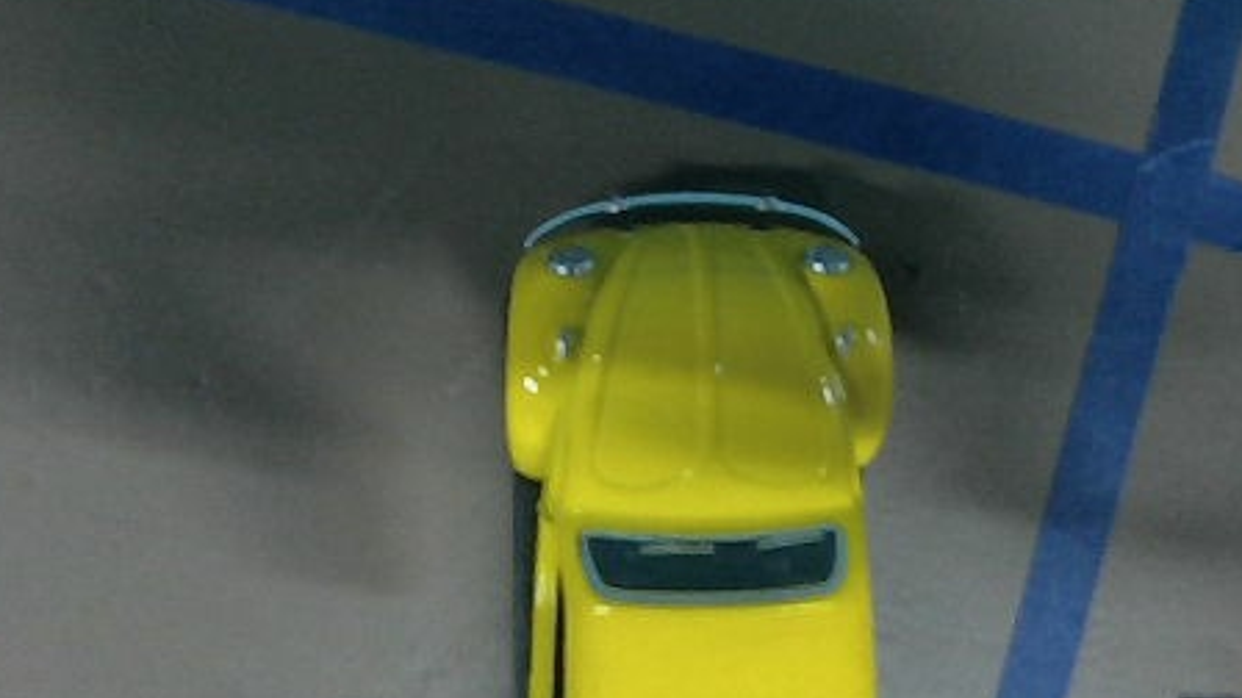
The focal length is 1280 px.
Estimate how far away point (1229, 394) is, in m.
0.183
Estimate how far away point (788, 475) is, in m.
0.149
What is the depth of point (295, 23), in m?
0.169
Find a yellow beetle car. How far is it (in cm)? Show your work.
Location: (700, 632)
Endpoints: (530, 562), (869, 562)
Size in the image = 869 - 530 = 339 px
Physical size ≈ 4.1 cm
Depth = focal length · physical size / size in the image = 1280 · 4.1 / 339 = 15.5 cm
